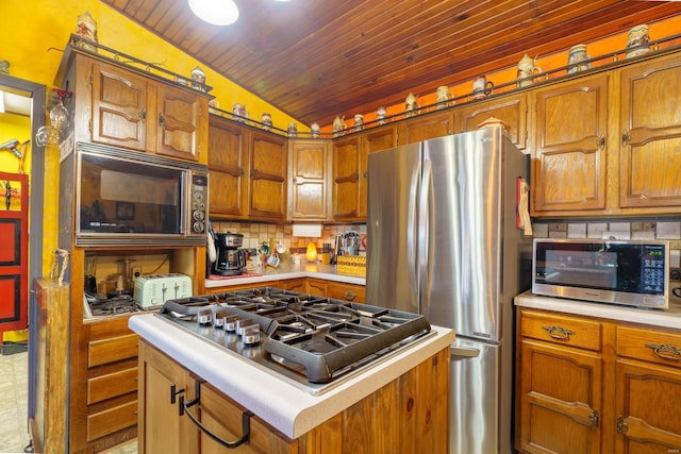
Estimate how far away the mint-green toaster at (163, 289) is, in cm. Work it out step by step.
Edges: (133, 293), (193, 289)
True span: about 37.9 cm
Span in the image = sqrt((193 - 133)^2 + (293 - 289)^2) = 60 px
Focal length: about 300 px
Depth = focal length * true span / span in the image = 300 * 37.9 / 60 = 189.5 cm
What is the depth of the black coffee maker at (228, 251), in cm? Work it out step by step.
Edges: (228, 232), (228, 275)
True span: about 34.9 cm
Span in the image = 275 - 232 = 43 px
Depth = focal length * true span / span in the image = 300 * 34.9 / 43 = 243.5 cm
